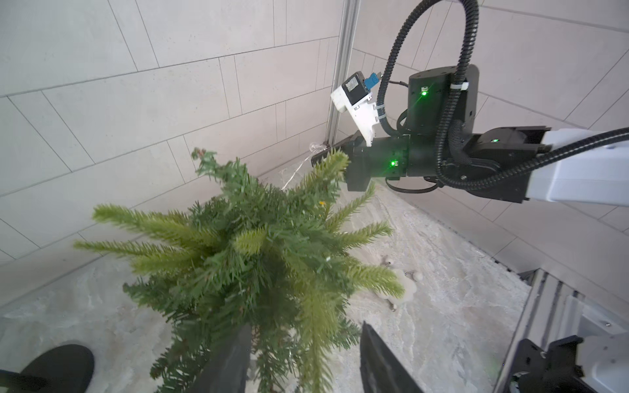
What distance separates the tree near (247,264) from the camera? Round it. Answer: 20 cm.
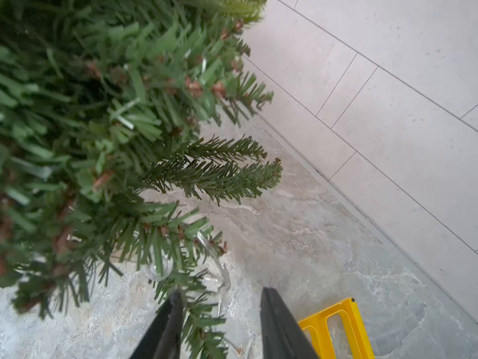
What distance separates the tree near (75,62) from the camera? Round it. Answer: 7 cm.
